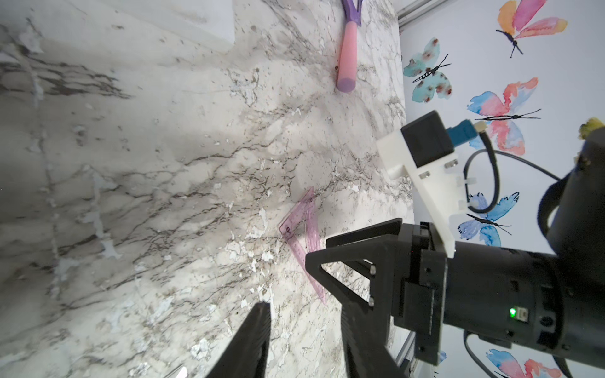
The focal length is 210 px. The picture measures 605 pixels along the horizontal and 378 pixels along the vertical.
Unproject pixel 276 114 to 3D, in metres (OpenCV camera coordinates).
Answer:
(-0.029, -0.074, 0.215)

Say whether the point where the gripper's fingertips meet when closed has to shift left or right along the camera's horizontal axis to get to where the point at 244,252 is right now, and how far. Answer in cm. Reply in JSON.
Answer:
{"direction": "left", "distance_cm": 5.1}

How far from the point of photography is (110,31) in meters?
0.121

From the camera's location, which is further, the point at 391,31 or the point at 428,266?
the point at 391,31

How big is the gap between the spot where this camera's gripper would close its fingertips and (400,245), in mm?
78

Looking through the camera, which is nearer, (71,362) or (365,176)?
(71,362)

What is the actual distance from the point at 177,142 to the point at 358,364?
0.507ft

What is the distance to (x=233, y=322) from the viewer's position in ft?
0.550

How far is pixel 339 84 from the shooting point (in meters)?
0.297

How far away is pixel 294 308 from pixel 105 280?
0.520 ft

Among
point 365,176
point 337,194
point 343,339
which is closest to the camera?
point 343,339

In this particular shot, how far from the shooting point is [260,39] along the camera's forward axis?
204 millimetres

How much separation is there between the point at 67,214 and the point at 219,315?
0.109 metres

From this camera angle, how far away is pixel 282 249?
0.695 ft

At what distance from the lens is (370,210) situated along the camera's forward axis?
365 mm

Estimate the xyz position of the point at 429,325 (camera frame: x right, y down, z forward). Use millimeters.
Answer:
(71, 72, 122)

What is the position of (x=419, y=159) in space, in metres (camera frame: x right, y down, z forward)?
(0.071, -0.019, 0.131)

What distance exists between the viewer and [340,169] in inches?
11.80

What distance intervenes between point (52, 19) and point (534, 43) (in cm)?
72.0

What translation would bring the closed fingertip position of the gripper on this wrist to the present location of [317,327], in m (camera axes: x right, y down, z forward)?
(0.014, 0.095, 0.149)

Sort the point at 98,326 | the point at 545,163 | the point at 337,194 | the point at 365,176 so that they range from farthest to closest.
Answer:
1. the point at 545,163
2. the point at 365,176
3. the point at 337,194
4. the point at 98,326

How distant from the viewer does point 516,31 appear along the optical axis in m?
0.454

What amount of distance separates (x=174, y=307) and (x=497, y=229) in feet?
2.074

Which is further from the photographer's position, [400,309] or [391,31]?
[391,31]

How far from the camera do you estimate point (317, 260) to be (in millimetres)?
162

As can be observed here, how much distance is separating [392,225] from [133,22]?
0.226 m

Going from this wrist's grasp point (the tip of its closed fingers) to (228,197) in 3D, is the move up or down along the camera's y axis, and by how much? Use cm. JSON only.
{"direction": "up", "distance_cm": 4.6}
